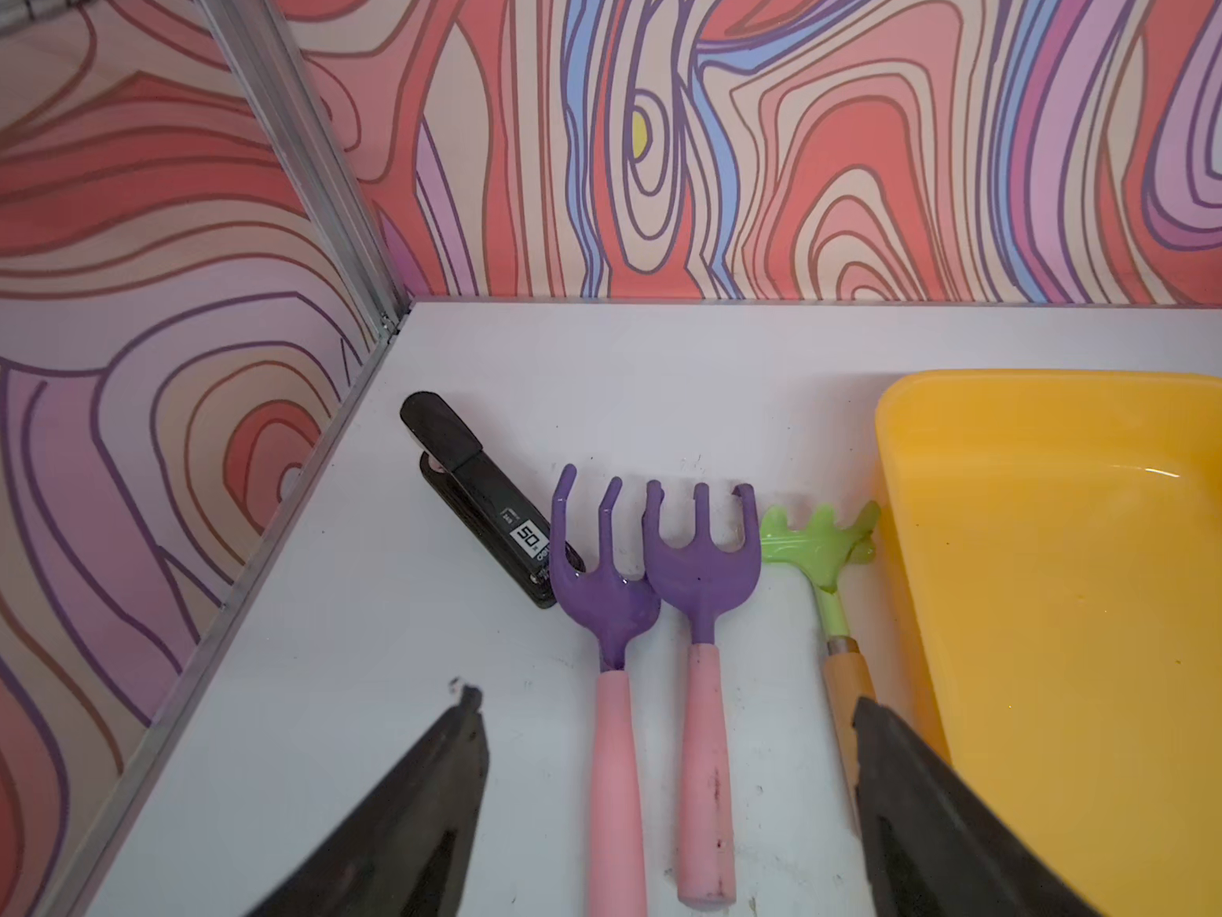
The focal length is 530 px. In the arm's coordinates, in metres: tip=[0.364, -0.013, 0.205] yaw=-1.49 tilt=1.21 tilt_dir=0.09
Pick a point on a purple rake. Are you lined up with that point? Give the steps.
Purple rake: pixel (612, 603)
Going straight down, the gripper lands at: (675, 863)
Offset right in the picture ≈ -0.032 m
Offset up in the picture ≈ 0.107 m
Picture right, in the arm's axes = (cos(yaw), sin(yaw)) = (cos(-1.49), sin(-1.49)) = (0.081, -0.997)
Picture up, in the arm's axes = (-sin(yaw), cos(yaw)) = (0.997, 0.081)
Move = offset right × picture right + offset up × picture up = -0.032 × (0.081, -0.997) + 0.107 × (0.997, 0.081) = (0.104, 0.041) m
Goal = tip + move = (0.364, -0.013) + (0.104, 0.041) = (0.468, 0.028) m
Distance to move = √(0.104² + 0.041²) = 0.112 m
Lined up (within 0.02 m)? 0.112 ≥ 0.02, so no
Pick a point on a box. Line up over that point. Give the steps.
Box: pixel (1131, 596)
Going straight down, the gripper lands at: (675, 863)
Offset right in the picture ≈ 0.268 m
Offset up in the picture ≈ 0.117 m
Picture right, in the arm's axes = (cos(yaw), sin(yaw)) = (cos(-1.49), sin(-1.49)) = (0.081, -0.997)
Picture up, in the arm's axes = (-sin(yaw), cos(yaw)) = (0.997, 0.081)
Move = offset right × picture right + offset up × picture up = 0.268 × (0.081, -0.997) + 0.117 × (0.997, 0.081) = (0.138, -0.258) m
Goal = tip + move = (0.364, -0.013) + (0.138, -0.258) = (0.502, -0.271) m
Distance to move = √(0.138² + (-0.258)²) = 0.293 m
Lined up before moving (within 0.02 m)? 0.293 ≥ 0.02, so no
